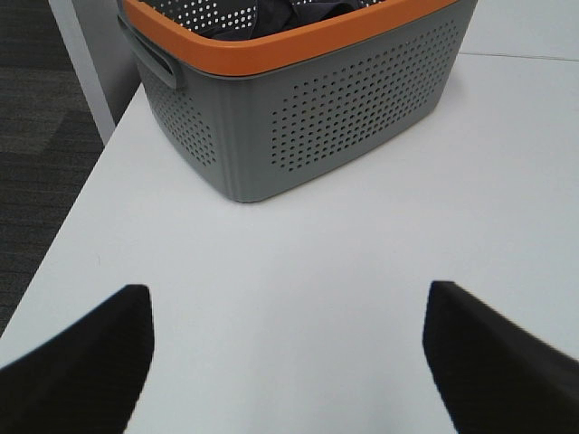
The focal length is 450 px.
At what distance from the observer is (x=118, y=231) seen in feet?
1.485

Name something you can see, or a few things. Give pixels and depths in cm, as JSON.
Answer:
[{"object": "towel", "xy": [290, 17], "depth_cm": 56.2}, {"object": "basket", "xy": [361, 118], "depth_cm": 46.9}]

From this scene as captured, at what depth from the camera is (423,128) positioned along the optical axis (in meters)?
0.570

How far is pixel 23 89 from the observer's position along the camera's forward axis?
1.811 meters

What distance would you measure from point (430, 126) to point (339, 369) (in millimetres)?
343

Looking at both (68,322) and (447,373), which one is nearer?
(447,373)

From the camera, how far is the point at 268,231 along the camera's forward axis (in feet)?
1.492

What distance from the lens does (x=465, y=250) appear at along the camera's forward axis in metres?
0.443

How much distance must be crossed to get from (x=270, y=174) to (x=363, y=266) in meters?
0.128

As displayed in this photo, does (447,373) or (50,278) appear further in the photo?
(50,278)

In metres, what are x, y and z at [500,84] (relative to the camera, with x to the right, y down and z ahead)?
(0.302, -0.160, 0.638)

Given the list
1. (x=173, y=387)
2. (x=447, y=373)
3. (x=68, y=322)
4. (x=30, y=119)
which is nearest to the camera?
(x=447, y=373)

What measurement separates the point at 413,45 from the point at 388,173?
0.141m

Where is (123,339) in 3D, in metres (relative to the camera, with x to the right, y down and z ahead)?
(-0.037, 0.032, 0.100)

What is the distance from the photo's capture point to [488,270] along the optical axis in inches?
16.83

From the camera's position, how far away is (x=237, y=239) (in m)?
0.448

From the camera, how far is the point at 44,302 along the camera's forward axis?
39.8 centimetres
